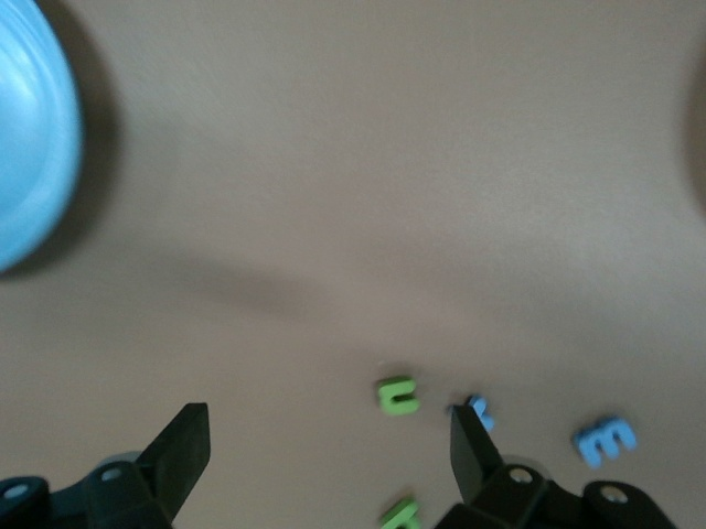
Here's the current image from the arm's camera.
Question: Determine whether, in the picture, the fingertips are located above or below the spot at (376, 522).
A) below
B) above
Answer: B)

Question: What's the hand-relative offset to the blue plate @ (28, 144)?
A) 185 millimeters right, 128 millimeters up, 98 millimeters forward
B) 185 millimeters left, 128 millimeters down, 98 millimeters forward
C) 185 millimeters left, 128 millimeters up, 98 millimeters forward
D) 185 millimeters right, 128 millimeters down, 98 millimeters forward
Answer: C)

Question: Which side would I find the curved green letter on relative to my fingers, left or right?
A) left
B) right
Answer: B)

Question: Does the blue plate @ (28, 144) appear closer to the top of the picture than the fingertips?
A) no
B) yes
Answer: B)

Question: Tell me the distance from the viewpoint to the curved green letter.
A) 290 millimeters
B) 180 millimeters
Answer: A)

